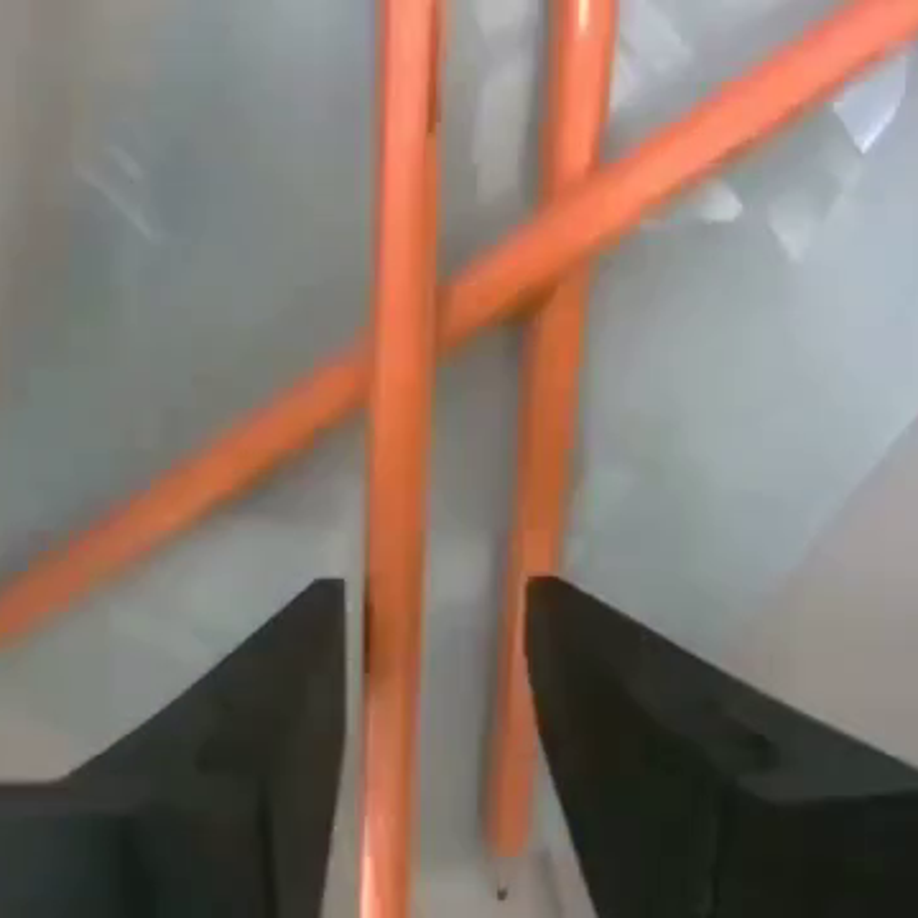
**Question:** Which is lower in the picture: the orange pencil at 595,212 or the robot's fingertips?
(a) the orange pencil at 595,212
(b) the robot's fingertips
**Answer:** b

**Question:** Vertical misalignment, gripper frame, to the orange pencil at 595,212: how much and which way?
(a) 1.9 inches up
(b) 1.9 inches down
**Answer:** a

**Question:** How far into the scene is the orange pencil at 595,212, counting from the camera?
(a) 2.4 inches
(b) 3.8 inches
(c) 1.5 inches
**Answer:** b

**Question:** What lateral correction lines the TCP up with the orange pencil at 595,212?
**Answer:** 0.7 inches to the right.

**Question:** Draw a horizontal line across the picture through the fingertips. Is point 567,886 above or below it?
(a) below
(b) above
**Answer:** a

